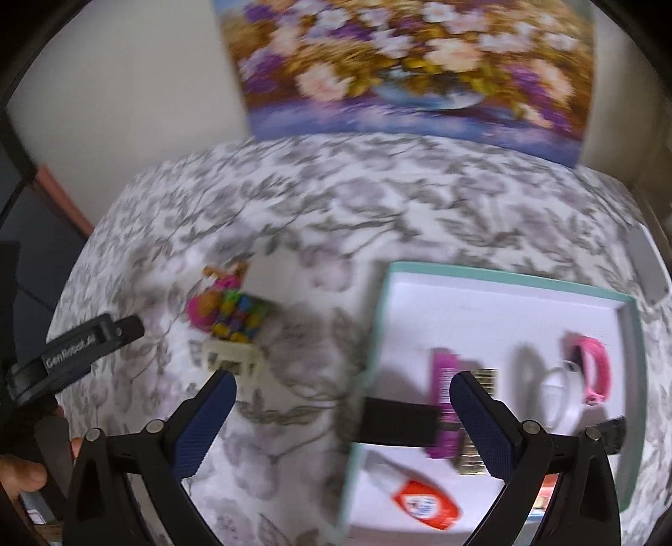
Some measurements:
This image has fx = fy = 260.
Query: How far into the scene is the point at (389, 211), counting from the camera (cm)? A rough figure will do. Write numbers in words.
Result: twenty-seven centimetres
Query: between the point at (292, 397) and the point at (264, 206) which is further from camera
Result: the point at (264, 206)
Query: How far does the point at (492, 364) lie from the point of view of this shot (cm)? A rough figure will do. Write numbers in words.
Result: eighteen centimetres
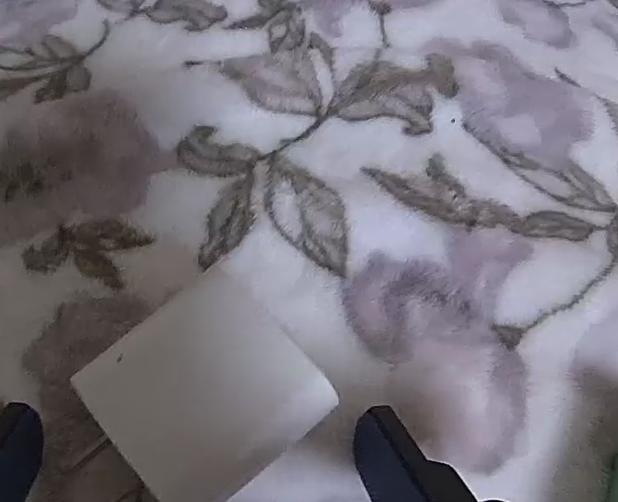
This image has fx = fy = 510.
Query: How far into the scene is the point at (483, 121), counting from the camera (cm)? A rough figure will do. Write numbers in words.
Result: seventeen centimetres
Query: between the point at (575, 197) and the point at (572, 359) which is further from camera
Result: the point at (575, 197)
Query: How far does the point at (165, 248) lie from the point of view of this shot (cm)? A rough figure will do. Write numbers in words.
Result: fourteen centimetres
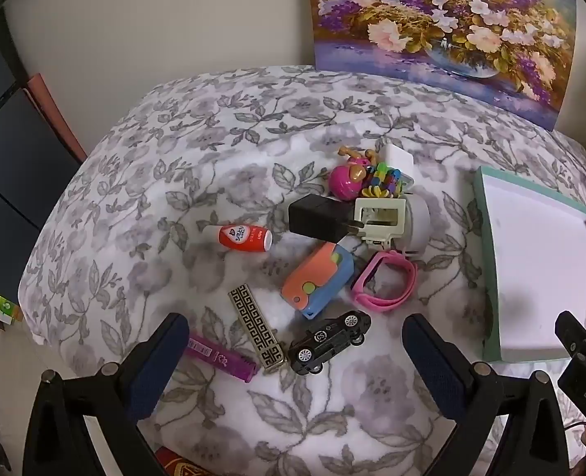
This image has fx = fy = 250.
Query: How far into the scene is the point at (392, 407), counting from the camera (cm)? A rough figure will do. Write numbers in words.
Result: seventeen centimetres
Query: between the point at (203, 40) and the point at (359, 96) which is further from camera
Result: the point at (203, 40)
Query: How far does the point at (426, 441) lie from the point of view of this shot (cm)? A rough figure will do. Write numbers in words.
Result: fourteen centimetres
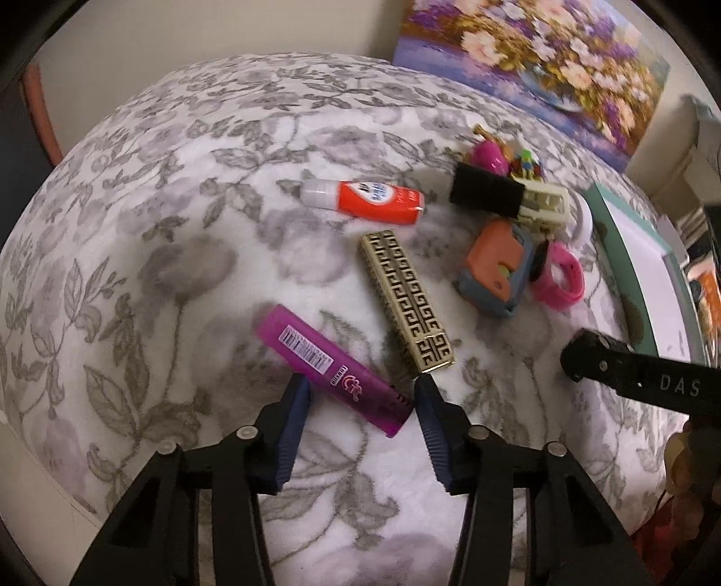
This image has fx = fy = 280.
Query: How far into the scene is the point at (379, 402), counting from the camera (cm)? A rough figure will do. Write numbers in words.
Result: eleven centimetres
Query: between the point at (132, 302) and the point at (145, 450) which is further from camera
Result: the point at (132, 302)
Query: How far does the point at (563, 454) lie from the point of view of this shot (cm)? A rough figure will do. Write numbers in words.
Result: six centimetres
